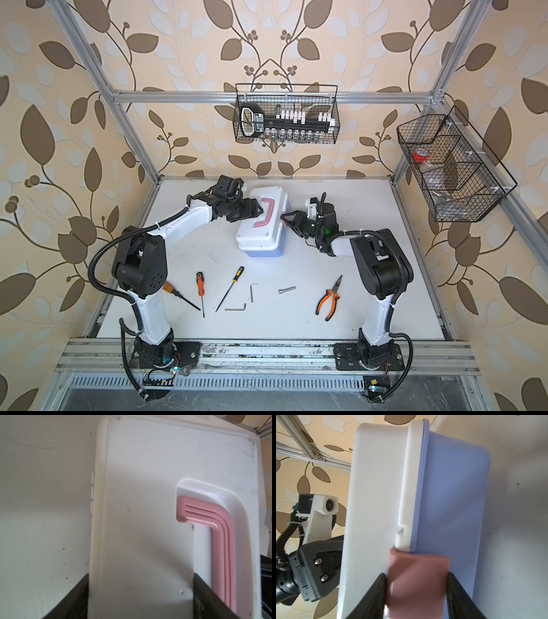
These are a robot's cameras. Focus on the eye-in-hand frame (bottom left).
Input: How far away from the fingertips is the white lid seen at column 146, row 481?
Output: I'd put it at 73 millimetres.
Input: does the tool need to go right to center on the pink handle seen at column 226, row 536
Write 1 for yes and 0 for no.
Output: 1
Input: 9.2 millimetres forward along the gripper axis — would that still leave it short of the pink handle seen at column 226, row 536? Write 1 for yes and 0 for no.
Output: 1
